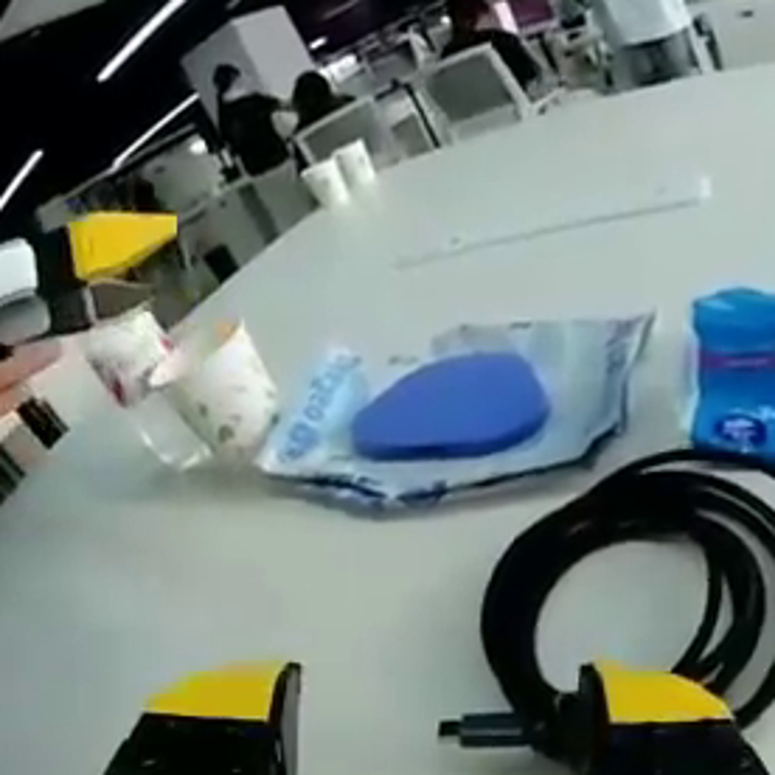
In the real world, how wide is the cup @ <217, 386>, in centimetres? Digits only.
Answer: 6.0
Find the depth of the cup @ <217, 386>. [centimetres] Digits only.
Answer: 32.7
